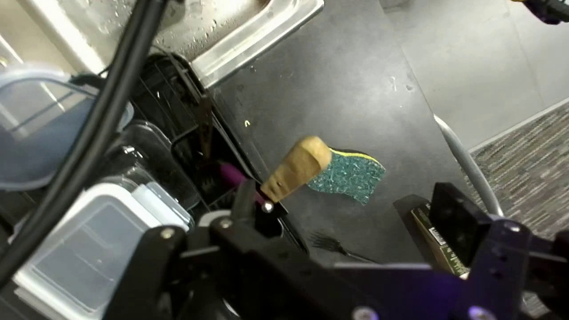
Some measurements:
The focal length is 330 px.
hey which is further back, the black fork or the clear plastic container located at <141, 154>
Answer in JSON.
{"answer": "black fork"}
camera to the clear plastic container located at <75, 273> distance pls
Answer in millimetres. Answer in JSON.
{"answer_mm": 398}
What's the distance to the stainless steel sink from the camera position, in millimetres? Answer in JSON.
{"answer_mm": 555}
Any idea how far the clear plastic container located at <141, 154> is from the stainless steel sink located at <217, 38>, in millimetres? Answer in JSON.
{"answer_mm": 256}
